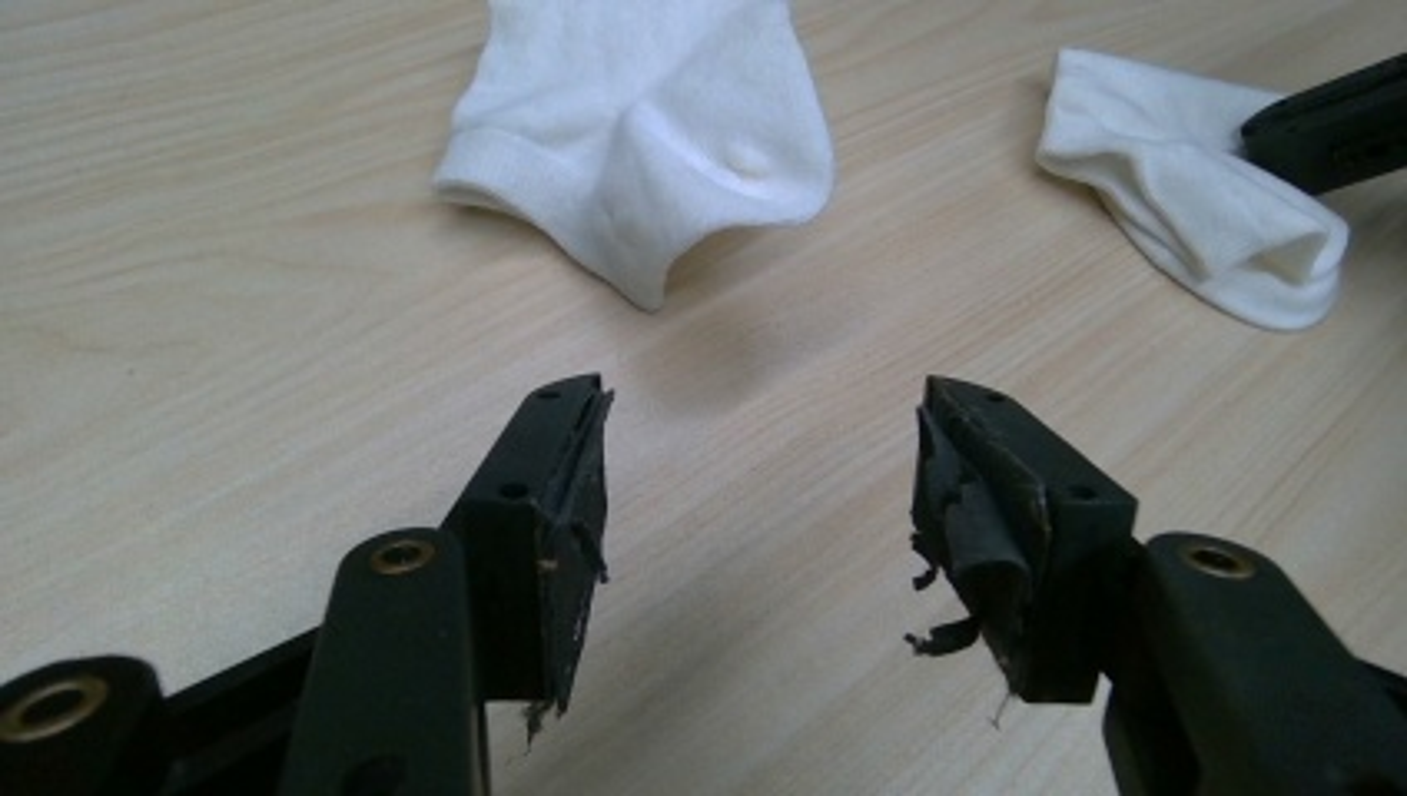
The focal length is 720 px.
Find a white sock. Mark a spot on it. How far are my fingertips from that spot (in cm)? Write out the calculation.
Where the fingertips would meet: at (765, 446), depth: about 11.4 cm
White sock: at (638, 137), depth: about 15.6 cm
Ahead = object depth - fingertip depth = 15.6 - 11.4 = 4.2 cm
Right of the fingertips: about -2.4 cm
Down from the fingertips: about -6.4 cm
Total distance = sqrt(ahead^2 + right^2 + down^2) = sqrt(4.2^2 + (-2.4)^2 + (-6.4)^2) = 8.0 cm
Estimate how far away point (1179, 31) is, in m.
0.29
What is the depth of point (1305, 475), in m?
0.18
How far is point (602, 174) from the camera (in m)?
0.16
